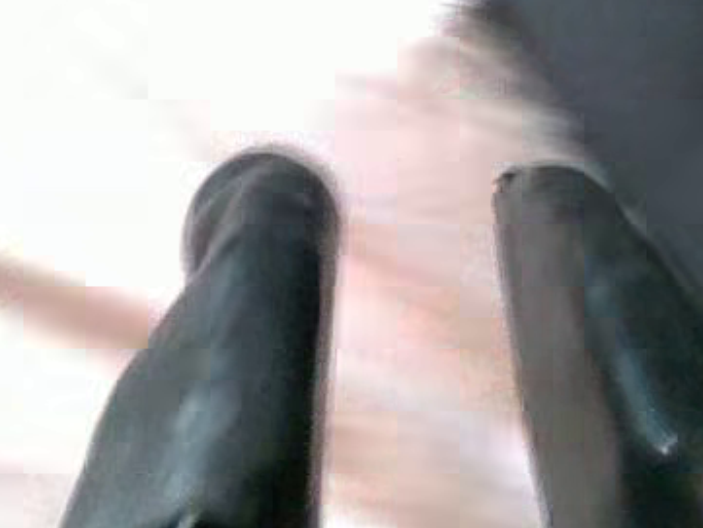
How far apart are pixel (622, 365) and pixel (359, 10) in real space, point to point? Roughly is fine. 0.31 metres
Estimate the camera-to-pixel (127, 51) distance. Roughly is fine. 0.30 metres
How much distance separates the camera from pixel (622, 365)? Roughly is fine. 0.06 metres
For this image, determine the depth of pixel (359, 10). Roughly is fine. 0.35 metres
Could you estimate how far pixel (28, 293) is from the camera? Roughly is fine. 0.24 metres
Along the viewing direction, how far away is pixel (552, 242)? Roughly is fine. 0.08 metres
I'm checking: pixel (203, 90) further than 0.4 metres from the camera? no
